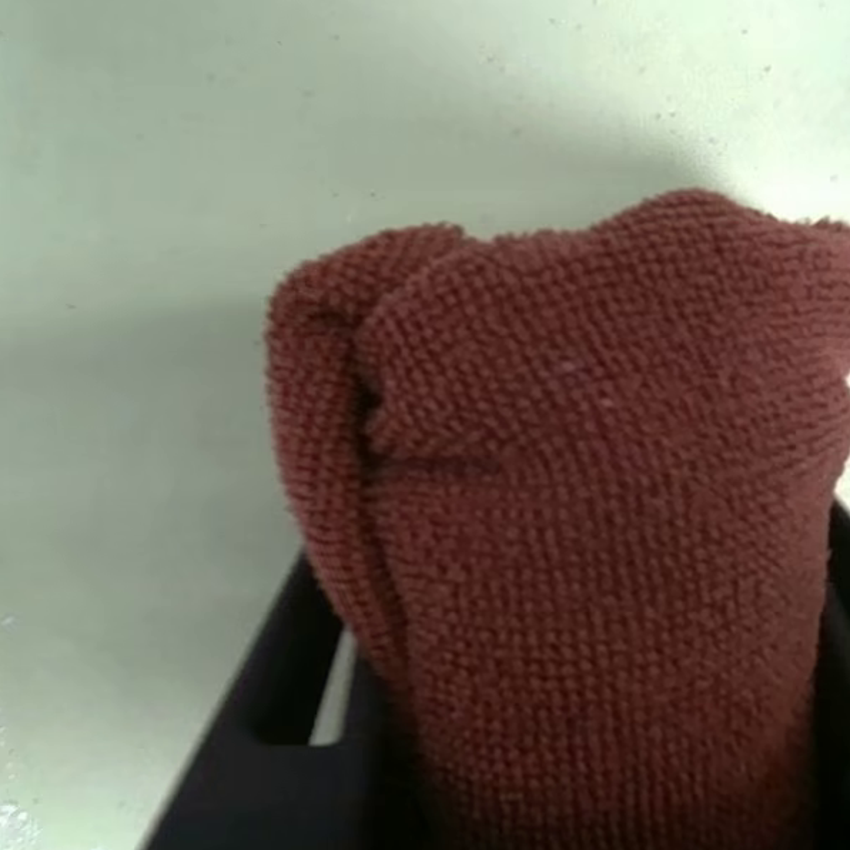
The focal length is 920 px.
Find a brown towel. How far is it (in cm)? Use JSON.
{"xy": [586, 472], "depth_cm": 8.3}
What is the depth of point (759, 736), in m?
0.09
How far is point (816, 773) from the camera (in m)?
0.10
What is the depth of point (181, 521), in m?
0.15
